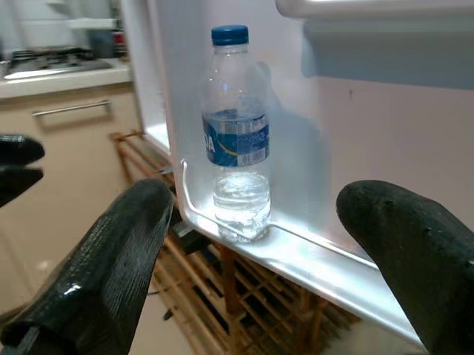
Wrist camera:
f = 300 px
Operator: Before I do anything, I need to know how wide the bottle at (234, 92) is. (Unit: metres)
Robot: I'd say 0.058 m.
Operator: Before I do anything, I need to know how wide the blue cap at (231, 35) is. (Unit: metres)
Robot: I'd say 0.014 m.
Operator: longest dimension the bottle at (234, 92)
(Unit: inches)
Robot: I'd put the bottle at (234, 92) at 7.9 in.
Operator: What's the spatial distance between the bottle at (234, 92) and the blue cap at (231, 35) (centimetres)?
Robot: The distance is about 4.2 cm.
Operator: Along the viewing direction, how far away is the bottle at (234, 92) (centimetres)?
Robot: 24.1 cm from the camera.
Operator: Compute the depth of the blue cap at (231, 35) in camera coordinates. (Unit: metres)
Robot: Approximately 0.227 m.
